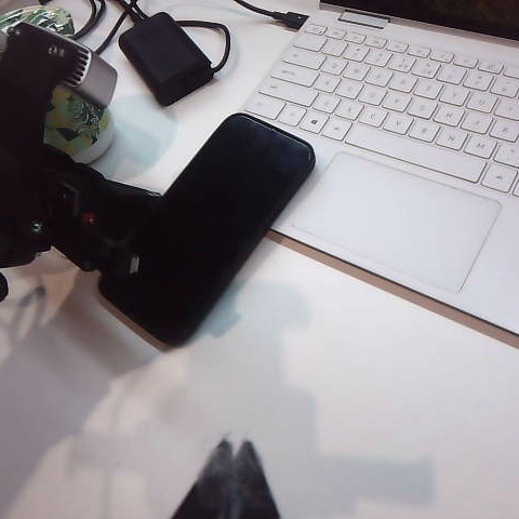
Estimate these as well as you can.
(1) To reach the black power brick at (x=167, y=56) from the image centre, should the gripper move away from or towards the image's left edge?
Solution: towards
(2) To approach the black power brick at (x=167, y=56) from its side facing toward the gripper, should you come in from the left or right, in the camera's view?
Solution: right
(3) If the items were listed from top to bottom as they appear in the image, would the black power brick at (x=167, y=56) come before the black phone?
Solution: yes
